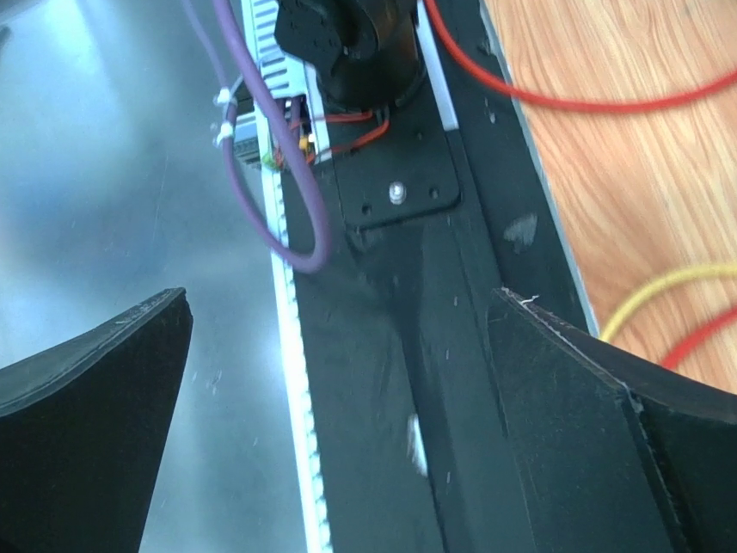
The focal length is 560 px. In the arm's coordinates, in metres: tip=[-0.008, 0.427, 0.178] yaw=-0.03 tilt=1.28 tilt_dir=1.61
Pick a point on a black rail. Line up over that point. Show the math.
Black rail: at (402, 359)
Spot straight below the gripper: (413, 385)
Offset right in the image ≈ -0.005 m
Offset up in the image ≈ 0.014 m
Image right, in the arm's axes = (cos(yaw), sin(yaw)) = (cos(-0.03), sin(-0.03)) = (1.000, -0.030)
Image up, in the arm's axes = (-sin(yaw), cos(yaw)) = (0.030, 1.000)
Move = offset right · image right + offset up · image up = -0.005 · (1.000, -0.030) + 0.014 · (0.030, 1.000) = (-0.005, 0.014) m
New position = tip + move = (-0.008, 0.427) + (-0.005, 0.014) = (-0.013, 0.441) m
Distance to move = √((-0.005)² + 0.014²) = 0.015 m
Lined up before the move (within 0.02 m)? 0.015 < 0.02, so yes
